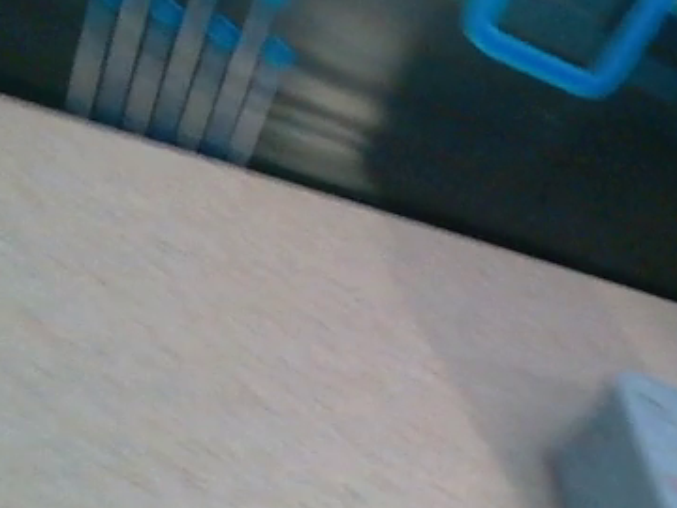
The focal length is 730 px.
How far is the spot at 559,51 from where the picture was taken?
(a) 53.7cm
(b) 29.9cm
=> a
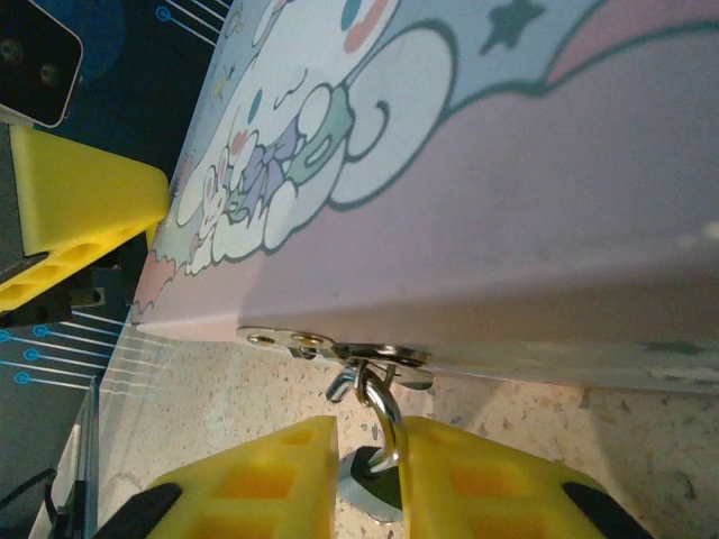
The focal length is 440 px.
How far is the spot at 230,181 from where the picture was taken?
(a) 5.4cm
(b) 8.5cm
=> b
